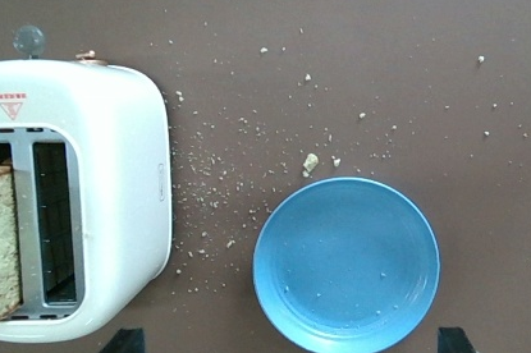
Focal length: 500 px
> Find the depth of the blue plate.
21.3 inches
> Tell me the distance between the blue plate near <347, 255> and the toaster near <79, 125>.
11.8 inches
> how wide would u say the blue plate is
7.8 inches
